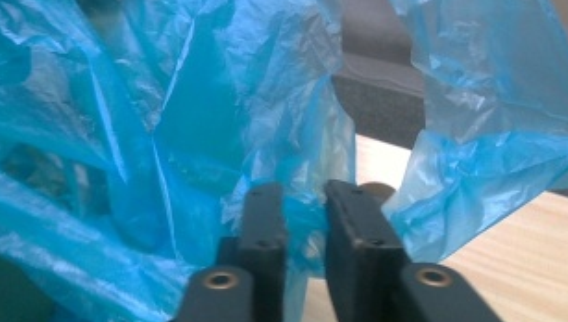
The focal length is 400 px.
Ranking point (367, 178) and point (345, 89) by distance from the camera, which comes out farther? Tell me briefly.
Between point (367, 178) and point (345, 89), the greater distance from the camera belongs to point (345, 89).
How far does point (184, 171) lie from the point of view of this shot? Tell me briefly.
Point (184, 171) lies at roughly 169 mm from the camera.
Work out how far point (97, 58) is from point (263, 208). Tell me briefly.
The segment joining point (97, 58) and point (263, 208) has a length of 117 mm.
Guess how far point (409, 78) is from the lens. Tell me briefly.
The z-distance from the camera to point (409, 78) is 1678 mm.
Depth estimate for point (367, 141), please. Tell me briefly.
Along the camera's viewing axis, point (367, 141) is 455 mm out.
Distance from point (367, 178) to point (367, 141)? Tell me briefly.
A straight line from point (367, 141) to point (367, 178) would be 57 mm long.
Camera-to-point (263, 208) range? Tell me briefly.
Point (263, 208) sits 95 mm from the camera.
